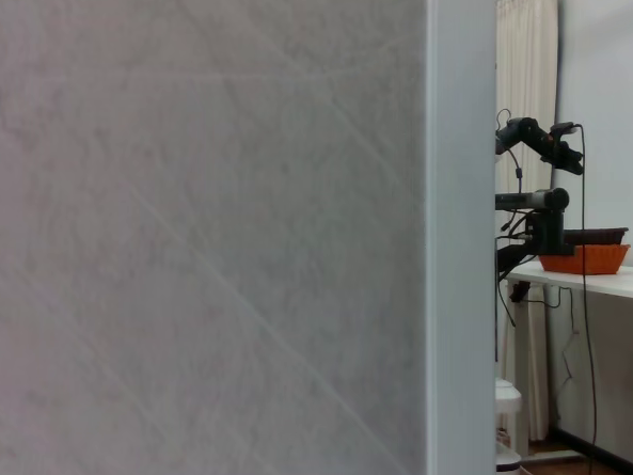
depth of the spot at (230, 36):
0.47 meters
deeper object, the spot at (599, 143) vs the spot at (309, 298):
the spot at (599, 143)
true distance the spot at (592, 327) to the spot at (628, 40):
1.11 meters
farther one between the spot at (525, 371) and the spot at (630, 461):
the spot at (525, 371)
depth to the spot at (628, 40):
2.36 meters
